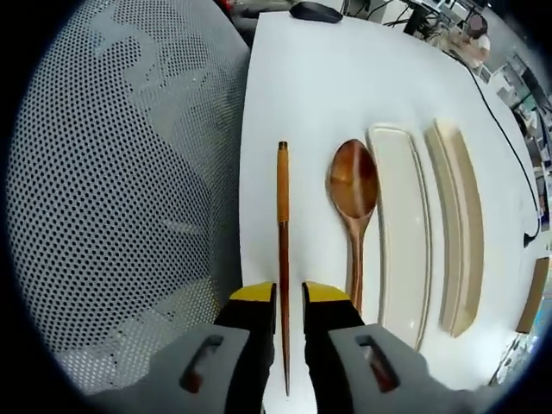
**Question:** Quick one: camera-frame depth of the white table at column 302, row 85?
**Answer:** 6.5 in.

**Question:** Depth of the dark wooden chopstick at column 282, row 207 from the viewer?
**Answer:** 5.3 in.

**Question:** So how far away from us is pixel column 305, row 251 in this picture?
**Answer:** 5.1 in.

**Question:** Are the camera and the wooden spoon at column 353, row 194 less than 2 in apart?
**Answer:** Nope.

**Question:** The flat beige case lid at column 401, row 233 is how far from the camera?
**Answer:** 5.1 in.

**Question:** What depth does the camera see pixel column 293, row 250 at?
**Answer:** 5.2 in.

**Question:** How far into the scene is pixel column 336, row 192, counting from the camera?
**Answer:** 5.1 in.

